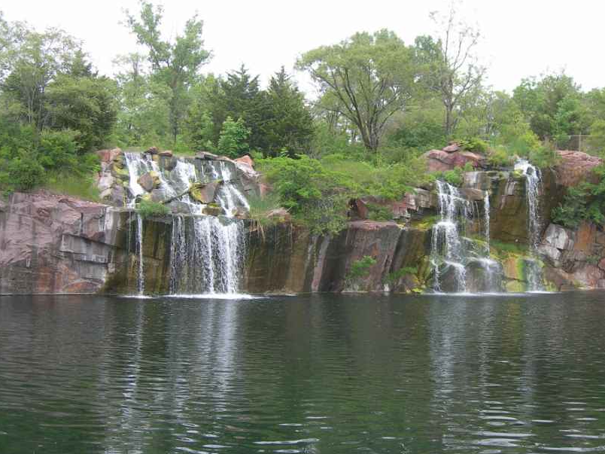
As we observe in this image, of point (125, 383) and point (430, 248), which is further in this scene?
point (430, 248)

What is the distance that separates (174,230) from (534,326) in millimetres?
18339

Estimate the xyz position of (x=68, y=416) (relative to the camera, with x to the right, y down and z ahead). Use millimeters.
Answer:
(-3509, 2849, 10033)

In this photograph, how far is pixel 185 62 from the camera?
6526cm

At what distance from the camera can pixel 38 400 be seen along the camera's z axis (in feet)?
35.9

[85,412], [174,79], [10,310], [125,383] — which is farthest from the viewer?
[174,79]

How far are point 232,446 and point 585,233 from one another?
40.2 meters

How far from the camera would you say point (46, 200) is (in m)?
31.8

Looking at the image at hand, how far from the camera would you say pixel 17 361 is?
14218mm

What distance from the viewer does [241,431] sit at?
9.47 metres

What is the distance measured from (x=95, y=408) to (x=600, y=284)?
133 ft

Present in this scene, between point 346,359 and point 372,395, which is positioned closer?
point 372,395

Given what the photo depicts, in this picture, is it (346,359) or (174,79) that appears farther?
(174,79)

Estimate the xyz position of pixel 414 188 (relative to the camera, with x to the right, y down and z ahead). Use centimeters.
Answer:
(669, -228, 3915)

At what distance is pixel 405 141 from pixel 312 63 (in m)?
11.2

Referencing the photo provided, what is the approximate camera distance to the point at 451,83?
2200 inches

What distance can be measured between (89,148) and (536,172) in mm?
27610

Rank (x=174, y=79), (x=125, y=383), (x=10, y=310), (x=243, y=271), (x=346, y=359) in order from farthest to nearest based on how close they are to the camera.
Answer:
(x=174, y=79), (x=243, y=271), (x=10, y=310), (x=346, y=359), (x=125, y=383)

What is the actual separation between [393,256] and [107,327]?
21.2 m

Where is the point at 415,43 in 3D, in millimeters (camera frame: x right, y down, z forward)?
(13123, -21274, 76306)

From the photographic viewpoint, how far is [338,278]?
37.8m

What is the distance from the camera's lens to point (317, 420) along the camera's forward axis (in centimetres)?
1003

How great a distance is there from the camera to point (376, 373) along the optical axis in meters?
13.6
